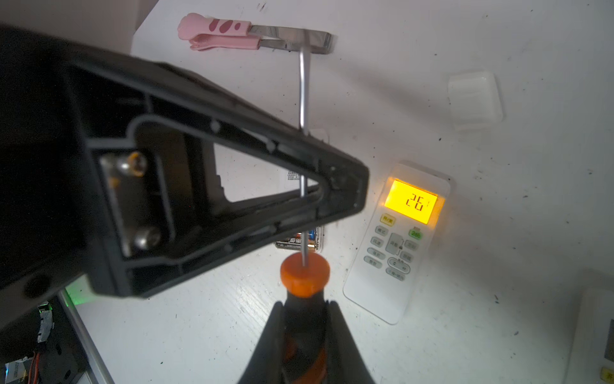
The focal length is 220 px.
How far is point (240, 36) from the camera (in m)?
0.299
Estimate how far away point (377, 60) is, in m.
0.260
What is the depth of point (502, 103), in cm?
21.4
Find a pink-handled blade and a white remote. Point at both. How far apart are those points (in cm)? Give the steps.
Pink-handled blade: at (195, 24), depth ≈ 31.7 cm
White remote: at (380, 282), depth ≈ 19.2 cm
Difference across the image ≈ 38.1 cm
Depth difference = 31.7 - 19.2 = 12.5 cm
Straight-line distance = √(difference across the image² + depth difference²) = √(38.1² + 12.5²) = 40.1 cm
